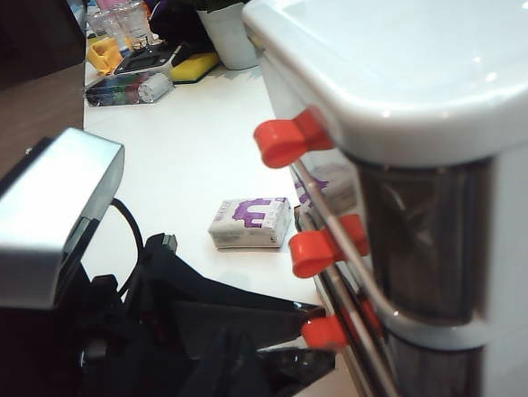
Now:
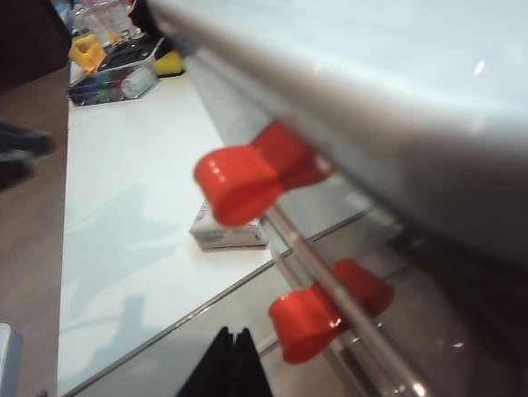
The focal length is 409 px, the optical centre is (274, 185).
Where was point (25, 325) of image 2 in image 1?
hidden
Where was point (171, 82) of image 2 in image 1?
[186, 89]
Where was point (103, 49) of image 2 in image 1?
[120, 52]
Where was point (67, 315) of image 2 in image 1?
hidden
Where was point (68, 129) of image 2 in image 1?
[84, 127]
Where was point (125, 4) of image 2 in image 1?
[143, 11]
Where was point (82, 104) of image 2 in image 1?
[97, 104]
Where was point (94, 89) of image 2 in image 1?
[110, 91]
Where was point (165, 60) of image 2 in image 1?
[181, 67]
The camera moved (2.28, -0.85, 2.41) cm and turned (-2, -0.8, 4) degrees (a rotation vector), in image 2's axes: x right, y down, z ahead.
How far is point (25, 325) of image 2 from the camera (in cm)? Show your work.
Same point in image 1: hidden, so can't triangulate
Depth: about 157.2 cm
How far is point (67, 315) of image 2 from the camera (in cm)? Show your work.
Same point in image 1: hidden, so can't triangulate
Depth: about 39.6 cm
